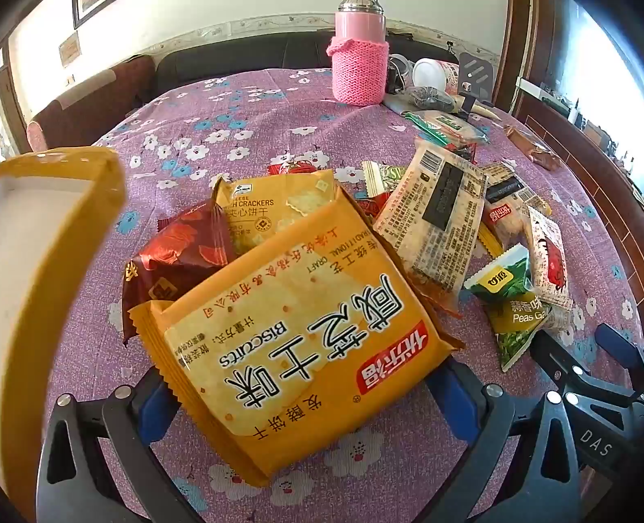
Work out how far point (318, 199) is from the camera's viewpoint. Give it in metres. Roughly 0.13 metres.
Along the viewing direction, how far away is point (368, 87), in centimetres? Roughly 29 centimetres.
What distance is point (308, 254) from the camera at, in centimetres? Roughly 8 centimetres.
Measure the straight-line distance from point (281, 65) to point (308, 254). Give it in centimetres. Roughly 144 centimetres.
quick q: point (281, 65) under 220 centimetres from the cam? Yes.
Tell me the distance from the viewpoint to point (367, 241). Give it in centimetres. Roughly 8 centimetres.
